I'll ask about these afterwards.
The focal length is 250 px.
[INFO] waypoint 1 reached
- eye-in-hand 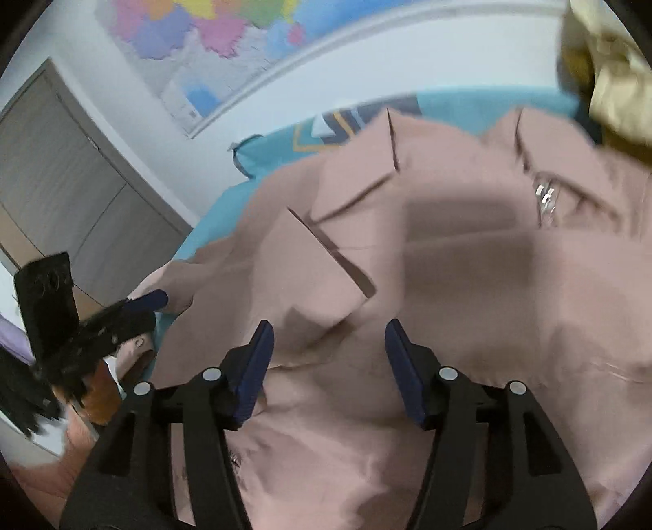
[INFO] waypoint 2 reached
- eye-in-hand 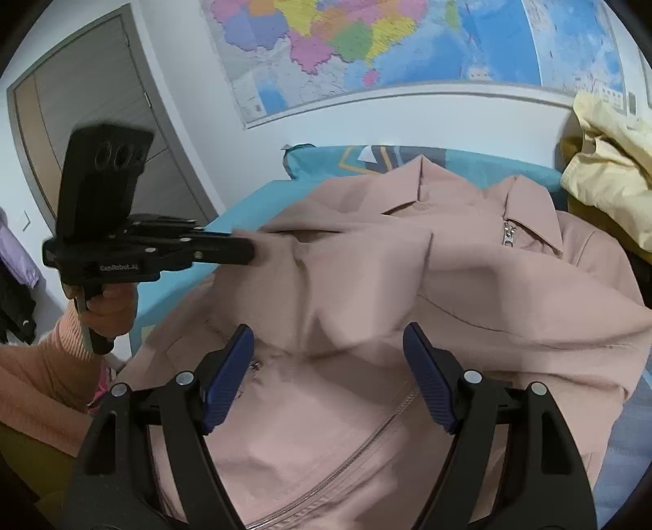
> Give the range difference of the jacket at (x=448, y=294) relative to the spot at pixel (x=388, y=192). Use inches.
-4.4
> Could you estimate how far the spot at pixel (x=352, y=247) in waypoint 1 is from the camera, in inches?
6.6
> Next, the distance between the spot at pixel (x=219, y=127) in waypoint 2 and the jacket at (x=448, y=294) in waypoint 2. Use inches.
39.7
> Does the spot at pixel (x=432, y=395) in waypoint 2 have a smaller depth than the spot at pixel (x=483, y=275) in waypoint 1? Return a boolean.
true
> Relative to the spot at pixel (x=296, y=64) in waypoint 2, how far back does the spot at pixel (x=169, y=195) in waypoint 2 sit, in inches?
31.8
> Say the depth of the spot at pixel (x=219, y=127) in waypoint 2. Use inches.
32.4
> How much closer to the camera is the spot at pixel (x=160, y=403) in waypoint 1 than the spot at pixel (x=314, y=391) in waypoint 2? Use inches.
4.0
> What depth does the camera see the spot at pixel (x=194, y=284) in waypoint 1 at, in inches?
9.8
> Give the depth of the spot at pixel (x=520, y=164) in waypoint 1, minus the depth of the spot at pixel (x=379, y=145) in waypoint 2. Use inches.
-11.4
